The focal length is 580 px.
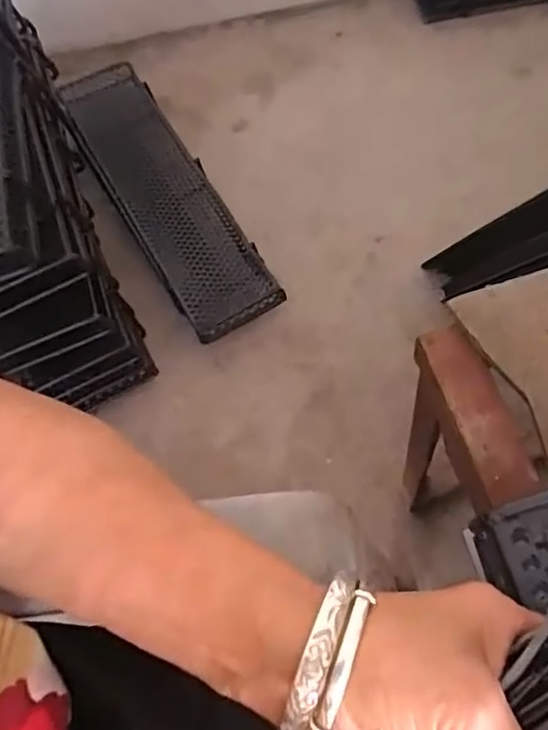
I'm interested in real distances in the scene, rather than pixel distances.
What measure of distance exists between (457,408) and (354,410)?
54.4cm

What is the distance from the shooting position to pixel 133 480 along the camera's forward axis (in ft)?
0.875

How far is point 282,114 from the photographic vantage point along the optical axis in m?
1.129

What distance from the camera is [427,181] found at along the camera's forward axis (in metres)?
1.020

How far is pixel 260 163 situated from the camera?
1149mm

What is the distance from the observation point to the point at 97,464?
27.1 cm

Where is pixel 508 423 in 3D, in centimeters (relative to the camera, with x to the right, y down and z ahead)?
(15.7, 3.7, 36.8)

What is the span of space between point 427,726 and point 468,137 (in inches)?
41.47

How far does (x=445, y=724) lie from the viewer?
0.188 metres

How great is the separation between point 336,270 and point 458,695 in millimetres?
854

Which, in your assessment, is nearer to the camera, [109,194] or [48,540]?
[48,540]

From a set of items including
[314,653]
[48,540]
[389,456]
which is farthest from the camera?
[389,456]

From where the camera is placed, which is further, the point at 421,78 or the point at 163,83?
the point at 163,83

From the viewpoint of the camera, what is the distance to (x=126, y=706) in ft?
0.926

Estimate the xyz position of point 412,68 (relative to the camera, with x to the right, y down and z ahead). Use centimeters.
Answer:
(27.6, -58.5, 106.1)

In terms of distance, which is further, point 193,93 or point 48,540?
point 193,93

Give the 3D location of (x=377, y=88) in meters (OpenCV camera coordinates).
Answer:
(0.206, -0.543, 1.068)

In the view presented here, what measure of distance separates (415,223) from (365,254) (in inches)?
4.35

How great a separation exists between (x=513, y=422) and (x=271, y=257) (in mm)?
695

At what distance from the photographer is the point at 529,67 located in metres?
0.995

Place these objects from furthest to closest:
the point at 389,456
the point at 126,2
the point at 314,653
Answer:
the point at 126,2 → the point at 389,456 → the point at 314,653

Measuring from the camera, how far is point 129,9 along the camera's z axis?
1.359 metres

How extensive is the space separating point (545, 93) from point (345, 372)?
65.8 cm
